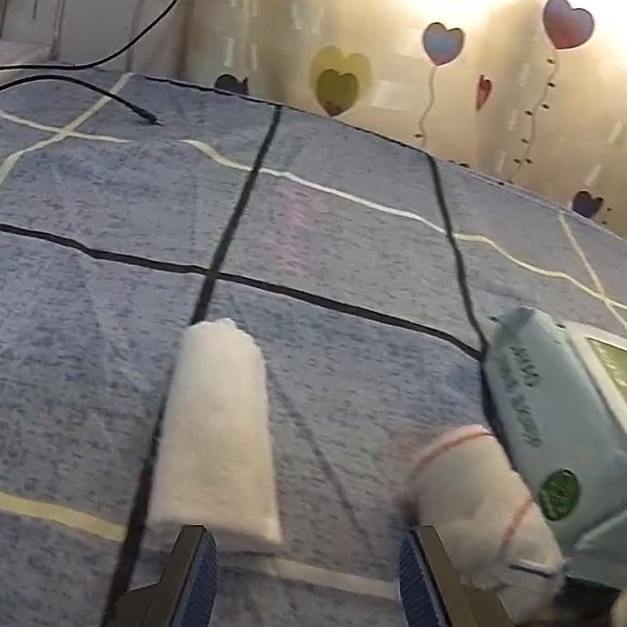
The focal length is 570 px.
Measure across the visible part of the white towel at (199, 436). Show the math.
True size ≈ 4.3 cm
Endpoints: (161, 436), (269, 436)
Size in the image = 269 - 161 = 108 px
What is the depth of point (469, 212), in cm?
46.0
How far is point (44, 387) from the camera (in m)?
0.225
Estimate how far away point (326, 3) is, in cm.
46.7
